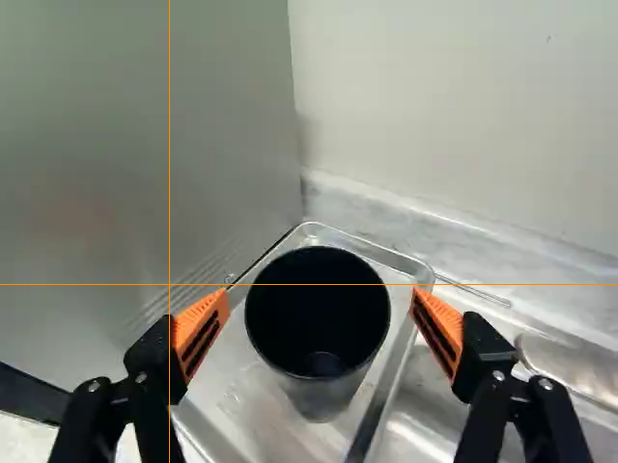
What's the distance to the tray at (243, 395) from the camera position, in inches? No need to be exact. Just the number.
10
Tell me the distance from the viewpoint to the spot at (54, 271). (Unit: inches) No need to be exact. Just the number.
6
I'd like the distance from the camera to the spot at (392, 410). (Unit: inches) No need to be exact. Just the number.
9
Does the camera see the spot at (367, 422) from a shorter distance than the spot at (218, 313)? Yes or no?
no
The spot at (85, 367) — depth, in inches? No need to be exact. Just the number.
8
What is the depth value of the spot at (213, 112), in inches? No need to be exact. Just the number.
8
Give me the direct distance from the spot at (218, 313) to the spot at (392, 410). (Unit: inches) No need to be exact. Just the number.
8
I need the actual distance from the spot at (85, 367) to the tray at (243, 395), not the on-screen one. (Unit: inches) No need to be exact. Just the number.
6
